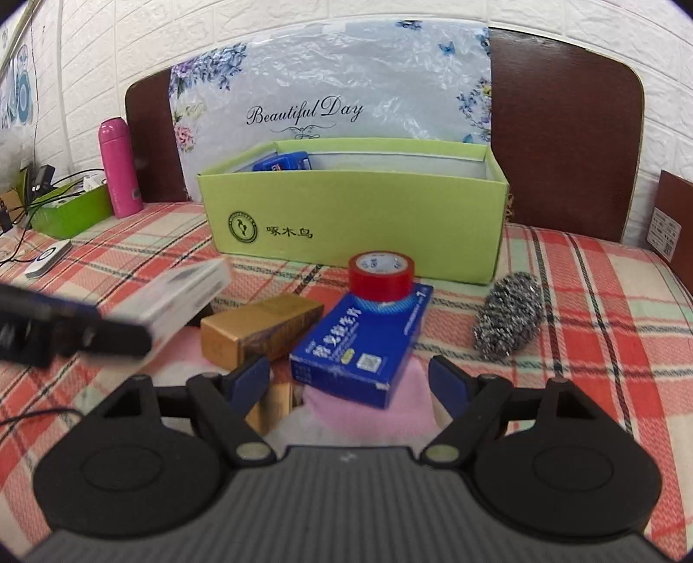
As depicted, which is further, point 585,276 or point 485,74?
point 485,74

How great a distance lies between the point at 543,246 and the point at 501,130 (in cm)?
14.3

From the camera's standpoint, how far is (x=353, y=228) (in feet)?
0.854

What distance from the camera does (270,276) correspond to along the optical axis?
0.281 metres

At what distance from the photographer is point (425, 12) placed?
11.12 inches

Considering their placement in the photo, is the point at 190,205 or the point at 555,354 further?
the point at 190,205

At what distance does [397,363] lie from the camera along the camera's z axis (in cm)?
16.1

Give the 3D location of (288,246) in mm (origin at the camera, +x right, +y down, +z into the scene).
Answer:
(-54, -31, 293)

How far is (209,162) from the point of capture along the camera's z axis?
0.464 m

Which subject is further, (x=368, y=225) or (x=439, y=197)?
(x=368, y=225)

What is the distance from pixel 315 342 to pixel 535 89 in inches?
14.09

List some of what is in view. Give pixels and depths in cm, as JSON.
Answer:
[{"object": "blue box", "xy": [368, 341], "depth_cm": 17.6}]

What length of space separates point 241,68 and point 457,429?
0.482 metres

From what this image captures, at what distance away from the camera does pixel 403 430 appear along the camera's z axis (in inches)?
5.77

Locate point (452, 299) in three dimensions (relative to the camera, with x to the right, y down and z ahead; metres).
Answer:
(0.082, 0.015, 0.243)

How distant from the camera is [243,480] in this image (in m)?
0.047

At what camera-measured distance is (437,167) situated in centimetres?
35.1

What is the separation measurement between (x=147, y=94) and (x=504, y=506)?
2.225 ft
